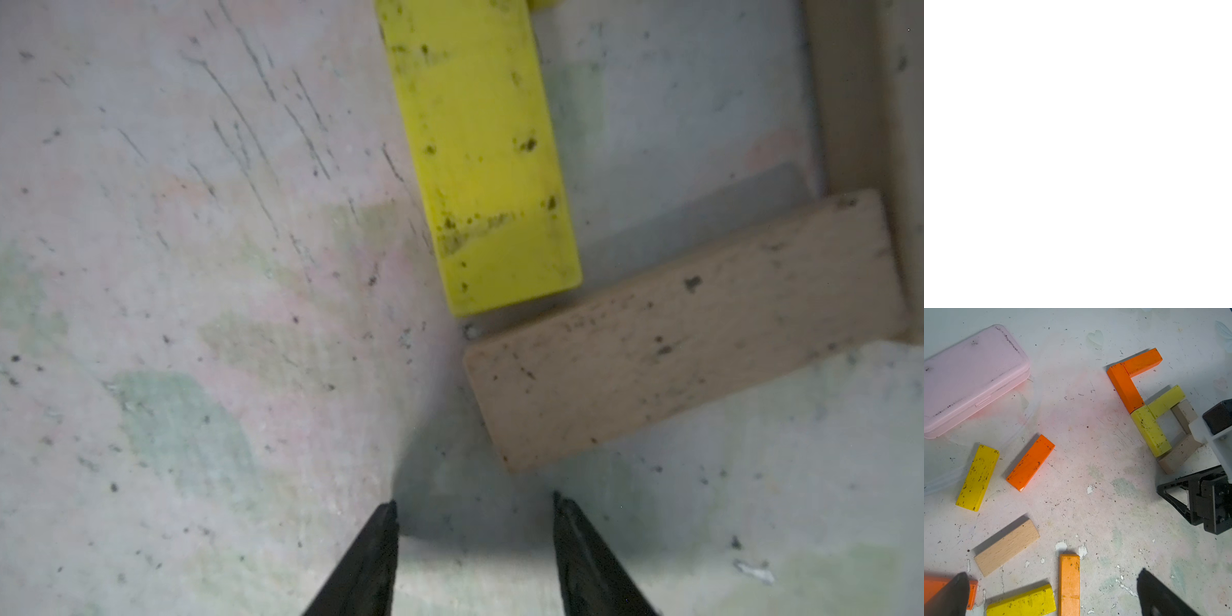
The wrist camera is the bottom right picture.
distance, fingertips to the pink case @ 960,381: 11 inches
